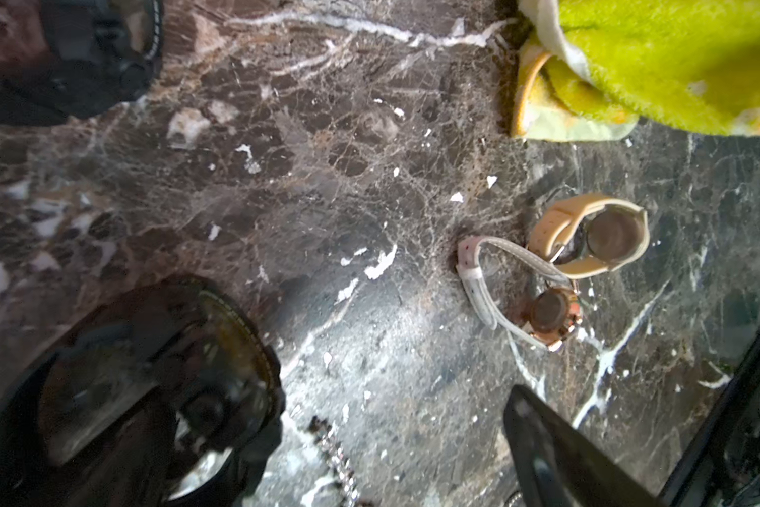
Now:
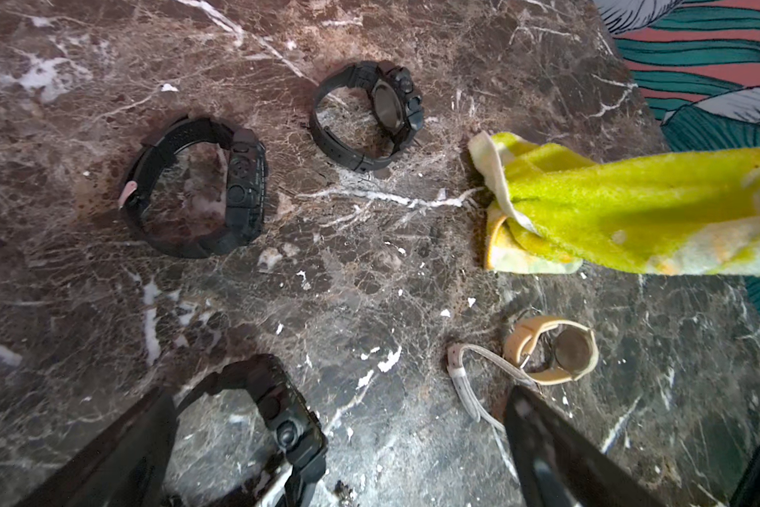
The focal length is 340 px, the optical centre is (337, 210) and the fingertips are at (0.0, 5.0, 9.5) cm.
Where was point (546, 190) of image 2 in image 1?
[612, 10]
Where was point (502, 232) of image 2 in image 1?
[538, 83]
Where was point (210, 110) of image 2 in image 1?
out of view
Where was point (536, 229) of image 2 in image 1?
[590, 72]
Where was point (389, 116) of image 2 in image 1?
out of view
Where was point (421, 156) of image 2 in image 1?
out of view
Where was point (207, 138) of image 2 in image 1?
out of view
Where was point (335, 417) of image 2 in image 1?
[306, 342]
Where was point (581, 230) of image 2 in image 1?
[649, 75]
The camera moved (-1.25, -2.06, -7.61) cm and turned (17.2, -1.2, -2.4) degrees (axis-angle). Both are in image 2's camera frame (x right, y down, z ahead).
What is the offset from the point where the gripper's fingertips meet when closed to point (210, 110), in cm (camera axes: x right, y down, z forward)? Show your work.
Match in image 1: out of view, so can't triangulate
Estimated depth ≈ 22.5 cm
Right of the camera ≈ -8.4 cm
Down from the camera ≈ -6.2 cm
Offset = (right, down, depth) - fingertips = (-8.4, -6.2, 22.5) - (0.0, 5.0, 9.5) = (-8.4, -11.2, 13.0) cm
If I closed now, would that point be between the fingertips? no
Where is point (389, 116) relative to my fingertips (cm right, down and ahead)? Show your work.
Match in image 1: out of view, so can't triangulate
Estimated depth ≈ 25.9 cm
Right of the camera ≈ 4.0 cm
Down from the camera ≈ -6.7 cm
Offset = (right, down, depth) - fingertips = (4.0, -6.7, 25.9) - (0.0, 5.0, 9.5) = (4.0, -11.7, 16.4) cm
If I closed now, would that point be between the fingertips? no
